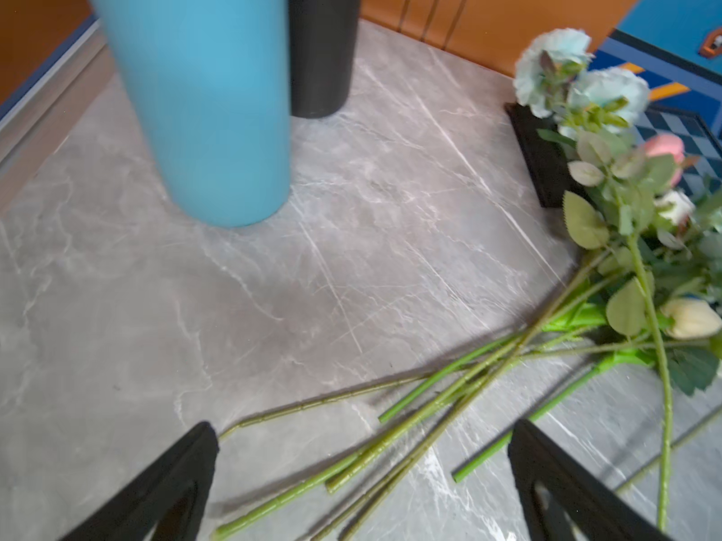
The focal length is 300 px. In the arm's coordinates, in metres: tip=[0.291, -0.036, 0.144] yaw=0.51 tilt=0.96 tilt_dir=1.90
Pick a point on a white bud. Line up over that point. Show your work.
White bud: at (695, 316)
Where the gripper would land: (317, 432)
Gap right in the picture: about 0.316 m
Gap up in the picture: about 0.084 m
Picture right, in the arm's axes = (cos(yaw), sin(yaw)) = (cos(0.51), sin(0.51)) = (0.873, 0.488)
Picture up, in the arm's axes = (-sin(yaw), cos(yaw)) = (-0.488, 0.873)
Move = gap right * picture right + gap up * picture up = 0.316 * (0.873, 0.488) + 0.084 * (-0.488, 0.873) = (0.235, 0.228) m
Target = tip + move = (0.291, -0.036) + (0.235, 0.228) = (0.526, 0.192) m
Length of the move = sqrt(0.235^2 + 0.228^2) = 0.327 m
Lined up before moving (within 0.02 m)? 0.327 >= 0.02, so no
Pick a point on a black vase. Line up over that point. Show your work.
Black vase: at (321, 19)
Where the gripper would land: (317, 432)
Gap right in the picture: about -0.027 m
Gap up in the picture: about 0.277 m
Picture right, in the arm's axes = (cos(yaw), sin(yaw)) = (cos(0.51), sin(0.51)) = (0.873, 0.488)
Picture up, in the arm's axes = (-sin(yaw), cos(yaw)) = (-0.488, 0.873)
Move = gap right * picture right + gap up * picture up = -0.027 * (0.873, 0.488) + 0.277 * (-0.488, 0.873) = (-0.159, 0.229) m
Target = tip + move = (0.291, -0.036) + (-0.159, 0.229) = (0.132, 0.193) m
Length of the move = sqrt((-0.159)^2 + 0.229^2) = 0.279 m
Lined up before moving (within 0.02 m)? 0.279 >= 0.02, so no
